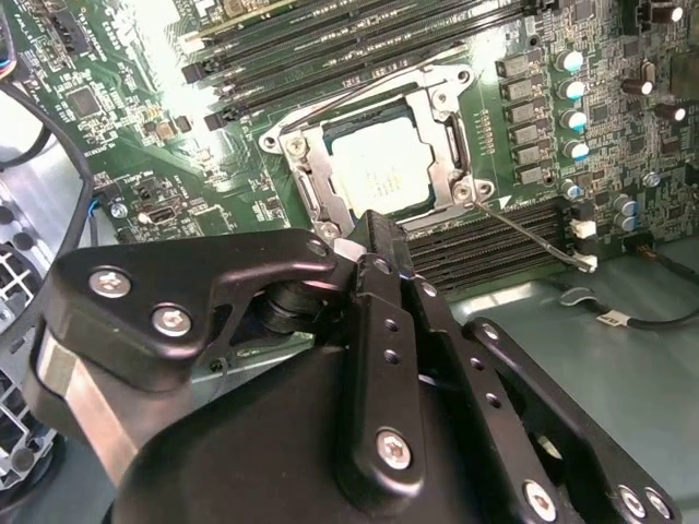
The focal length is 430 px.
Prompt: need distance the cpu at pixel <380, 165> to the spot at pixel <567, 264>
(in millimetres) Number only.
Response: 119

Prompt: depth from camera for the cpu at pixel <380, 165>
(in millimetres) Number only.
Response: 208

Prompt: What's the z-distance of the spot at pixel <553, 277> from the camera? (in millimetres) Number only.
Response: 248

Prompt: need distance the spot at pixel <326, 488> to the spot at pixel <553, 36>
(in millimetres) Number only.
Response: 207

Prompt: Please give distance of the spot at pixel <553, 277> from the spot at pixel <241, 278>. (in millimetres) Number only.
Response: 211

